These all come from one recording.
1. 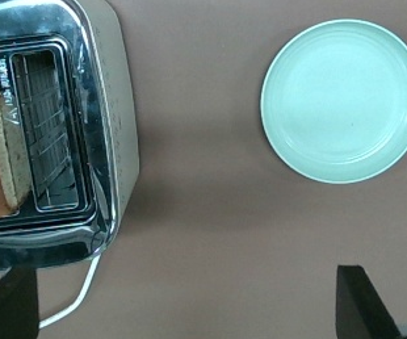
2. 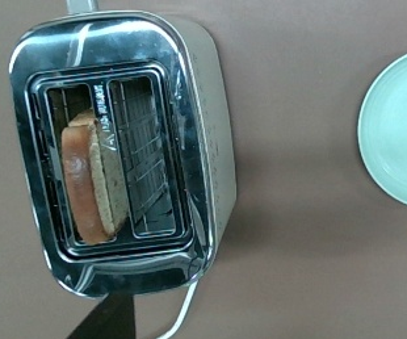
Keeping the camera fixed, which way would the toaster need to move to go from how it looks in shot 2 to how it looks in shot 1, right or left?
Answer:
left
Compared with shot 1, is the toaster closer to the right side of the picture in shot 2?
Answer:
yes
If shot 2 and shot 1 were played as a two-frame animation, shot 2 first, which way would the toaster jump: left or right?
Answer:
left
